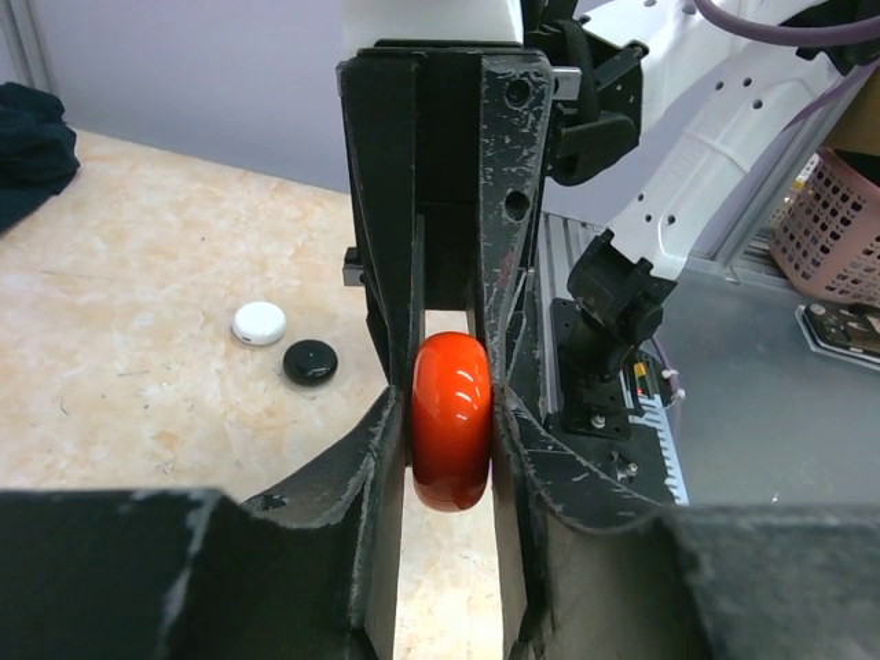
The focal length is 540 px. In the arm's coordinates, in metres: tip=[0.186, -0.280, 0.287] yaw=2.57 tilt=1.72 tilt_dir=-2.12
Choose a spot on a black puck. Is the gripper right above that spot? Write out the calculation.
Black puck: at (311, 360)
Spot straight below the gripper: below the picture
Offset right in the picture ≈ -0.089 m
Offset up in the picture ≈ 0.246 m
Picture right, in the arm's axes = (cos(yaw), sin(yaw)) = (cos(2.57), sin(2.57)) = (-0.841, 0.541)
Picture up, in the arm's axes = (-sin(yaw), cos(yaw)) = (-0.541, -0.841)
Move = offset right * picture right + offset up * picture up = -0.089 * (-0.841, 0.541) + 0.246 * (-0.541, -0.841) = (-0.058, -0.255) m
New position = tip + move = (0.186, -0.280) + (-0.058, -0.255) = (0.128, -0.535) m
Distance to move = sqrt((-0.058)^2 + (-0.255)^2) = 0.262 m
Lined up (within 0.02 m)? 0.262 >= 0.02, so no
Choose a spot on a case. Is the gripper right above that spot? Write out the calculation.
Case: at (451, 420)
Spot straight below the gripper: below the picture
Offset right in the picture ≈ -0.002 m
Offset up in the picture ≈ -0.018 m (as if seen from straight overhead; perspective puts the point's pixel above the landing spot)
Picture right, in the arm's axes = (cos(yaw), sin(yaw)) = (cos(2.57), sin(2.57)) = (-0.841, 0.541)
Picture up, in the arm's axes = (-sin(yaw), cos(yaw)) = (-0.541, -0.841)
Move = offset right * picture right + offset up * picture up = -0.002 * (-0.841, 0.541) + (-0.018) * (-0.541, -0.841) = (0.011, 0.014) m
New position = tip + move = (0.186, -0.280) + (0.011, 0.014) = (0.197, -0.266) m
Distance to move = sqrt(0.011^2 + 0.014^2) = 0.018 m
Lined up (within 0.02 m)? 0.018 < 0.02, so yes
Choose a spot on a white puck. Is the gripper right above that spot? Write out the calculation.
White puck: at (259, 322)
Spot straight below the gripper: below the picture
Offset right in the picture ≈ -0.146 m
Offset up in the picture ≈ 0.284 m
Picture right, in the arm's axes = (cos(yaw), sin(yaw)) = (cos(2.57), sin(2.57)) = (-0.841, 0.541)
Picture up, in the arm's axes = (-sin(yaw), cos(yaw)) = (-0.541, -0.841)
Move = offset right * picture right + offset up * picture up = -0.146 * (-0.841, 0.541) + 0.284 * (-0.541, -0.841) = (-0.031, -0.318) m
New position = tip + move = (0.186, -0.280) + (-0.031, -0.318) = (0.155, -0.598) m
Distance to move = sqrt((-0.031)^2 + (-0.318)^2) = 0.320 m
Lined up (within 0.02 m)? 0.320 >= 0.02, so no
